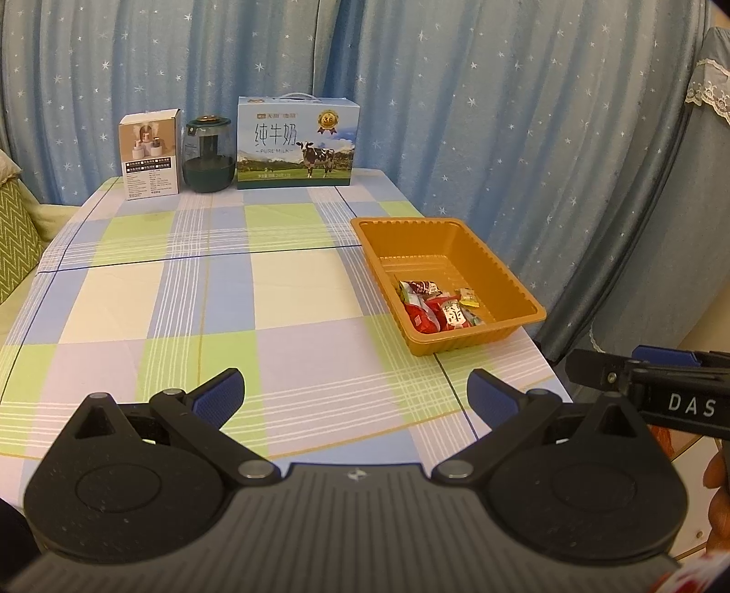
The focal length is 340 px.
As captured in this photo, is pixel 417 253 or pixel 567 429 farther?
pixel 417 253

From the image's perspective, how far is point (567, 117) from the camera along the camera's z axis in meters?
0.854

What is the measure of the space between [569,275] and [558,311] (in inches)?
14.29

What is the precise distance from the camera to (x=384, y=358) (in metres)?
0.419

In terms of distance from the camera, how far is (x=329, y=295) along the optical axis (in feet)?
1.635

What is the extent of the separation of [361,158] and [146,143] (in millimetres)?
607

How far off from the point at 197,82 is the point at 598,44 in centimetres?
127.6

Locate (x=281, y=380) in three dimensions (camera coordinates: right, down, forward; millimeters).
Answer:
(-85, 104, 372)

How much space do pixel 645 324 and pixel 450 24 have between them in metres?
1.152

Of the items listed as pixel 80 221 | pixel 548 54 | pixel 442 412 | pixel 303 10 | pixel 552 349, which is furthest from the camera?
pixel 552 349

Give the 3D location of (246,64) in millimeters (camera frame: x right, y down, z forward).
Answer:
(-329, -674, 826)

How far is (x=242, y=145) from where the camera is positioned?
2.223 ft

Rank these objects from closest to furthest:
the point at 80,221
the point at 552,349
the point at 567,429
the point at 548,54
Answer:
the point at 567,429 → the point at 80,221 → the point at 548,54 → the point at 552,349

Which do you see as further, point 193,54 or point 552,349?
point 552,349

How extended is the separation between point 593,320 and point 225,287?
1.369 m

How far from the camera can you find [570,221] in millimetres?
1027

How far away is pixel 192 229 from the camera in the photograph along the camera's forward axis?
1.916 feet

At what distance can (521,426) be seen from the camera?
7.1 centimetres

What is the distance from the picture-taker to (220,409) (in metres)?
0.109

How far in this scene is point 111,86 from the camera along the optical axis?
75.8cm

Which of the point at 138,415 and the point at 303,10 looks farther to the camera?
the point at 303,10

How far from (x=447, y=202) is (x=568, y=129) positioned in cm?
50.8

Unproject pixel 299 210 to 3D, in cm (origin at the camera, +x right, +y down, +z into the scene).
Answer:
(-11.8, -16.3, 68.7)
